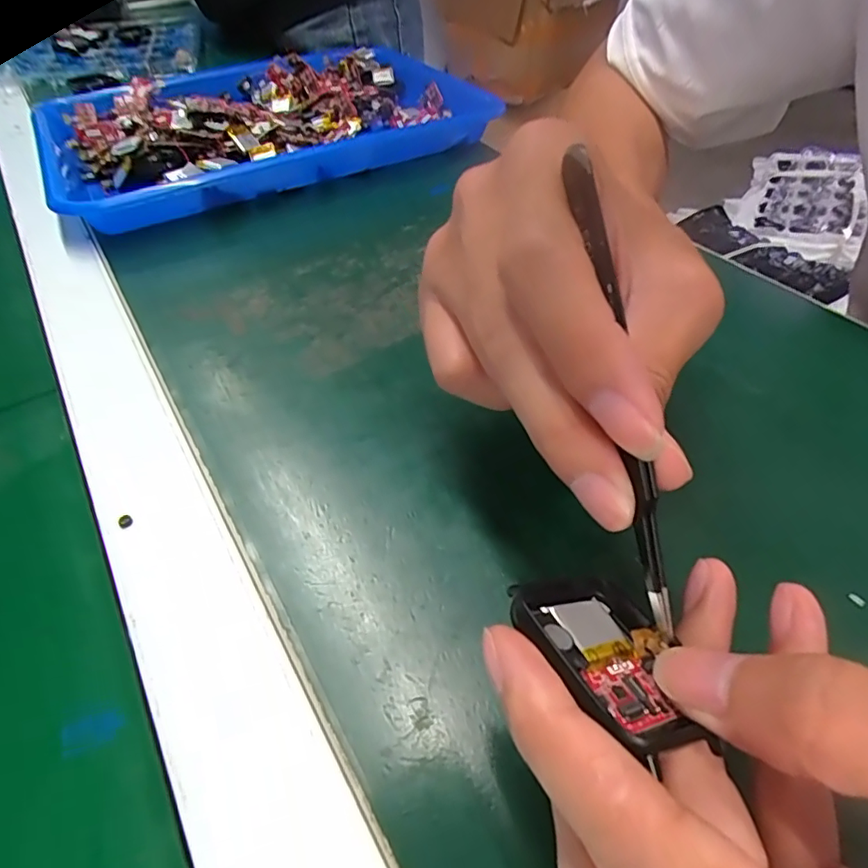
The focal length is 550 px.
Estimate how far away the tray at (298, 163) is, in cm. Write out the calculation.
Edges: (44, 187), (497, 98)
True size: about 38.7 cm
Size in the image = sqrt((497 - 44)^2 + (187 - 98)^2) = 462 px
Depth = focal length * true size / size in the image = 550 * 38.7 / 462 = 46.1 cm
